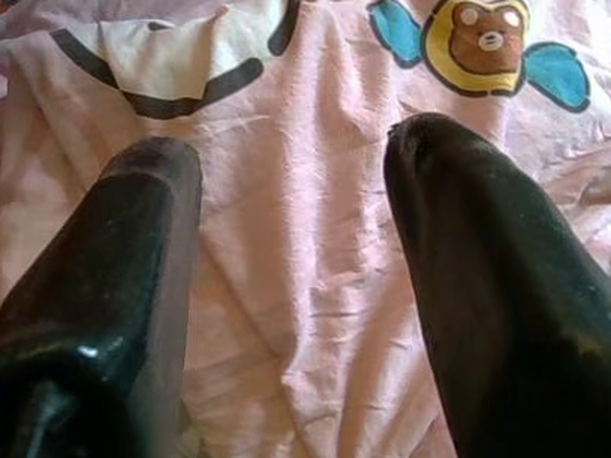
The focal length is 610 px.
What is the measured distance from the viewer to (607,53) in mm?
361

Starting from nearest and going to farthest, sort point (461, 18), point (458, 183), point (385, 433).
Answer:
point (458, 183) → point (385, 433) → point (461, 18)

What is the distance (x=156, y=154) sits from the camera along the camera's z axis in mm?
80

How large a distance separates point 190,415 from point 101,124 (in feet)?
0.534

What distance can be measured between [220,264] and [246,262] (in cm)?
1.4

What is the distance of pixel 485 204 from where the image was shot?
0.071 m

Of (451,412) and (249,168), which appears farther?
(249,168)

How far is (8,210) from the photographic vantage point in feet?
1.079

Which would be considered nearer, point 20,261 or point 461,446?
point 461,446

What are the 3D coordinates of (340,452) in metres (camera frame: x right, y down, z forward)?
(0.016, 0.108, 0.289)

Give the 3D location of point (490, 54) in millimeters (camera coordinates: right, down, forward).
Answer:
(104, -99, 338)

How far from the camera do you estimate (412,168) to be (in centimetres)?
9.1

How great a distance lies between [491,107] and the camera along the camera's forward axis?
0.329 m

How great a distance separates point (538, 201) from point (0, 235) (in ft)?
1.062

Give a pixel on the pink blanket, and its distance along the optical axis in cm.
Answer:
(306, 273), 29.7 cm

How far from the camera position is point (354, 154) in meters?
0.308

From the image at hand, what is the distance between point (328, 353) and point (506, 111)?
0.164 m

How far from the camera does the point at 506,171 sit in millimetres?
75
